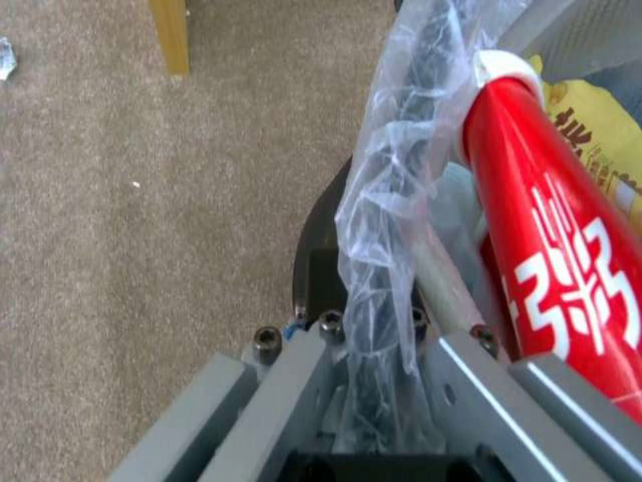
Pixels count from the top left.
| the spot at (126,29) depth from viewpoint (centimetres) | 41.6 |
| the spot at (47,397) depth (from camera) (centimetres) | 34.0 |
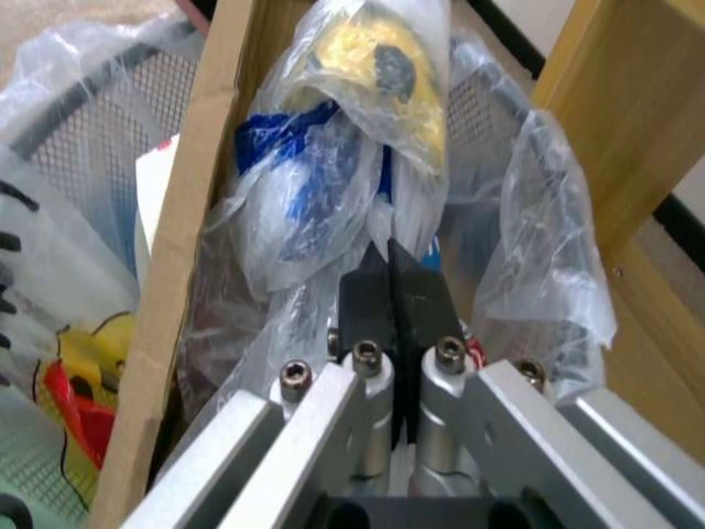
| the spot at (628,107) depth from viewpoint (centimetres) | 33.3 |
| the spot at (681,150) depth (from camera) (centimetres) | 42.6 |
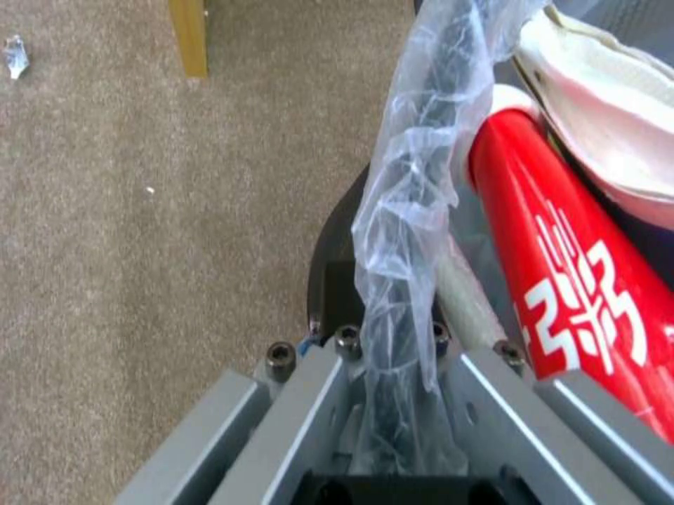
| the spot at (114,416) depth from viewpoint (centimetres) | 35.3 |
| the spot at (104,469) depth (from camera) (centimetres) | 34.6 |
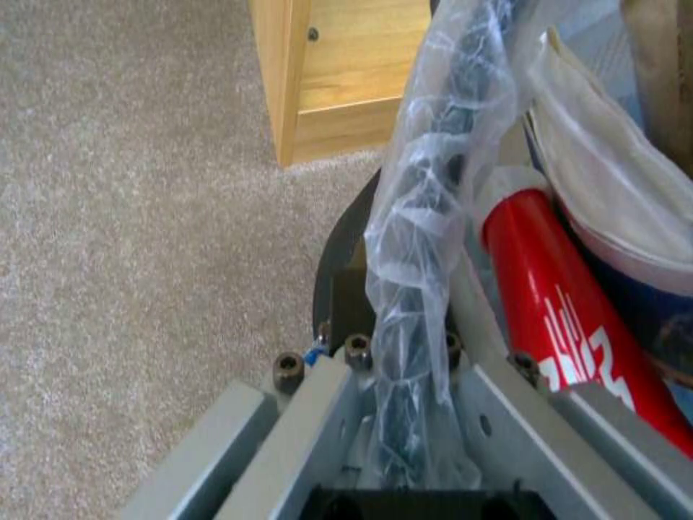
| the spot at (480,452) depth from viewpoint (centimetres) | 9.1 |
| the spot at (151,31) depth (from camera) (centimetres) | 45.3 |
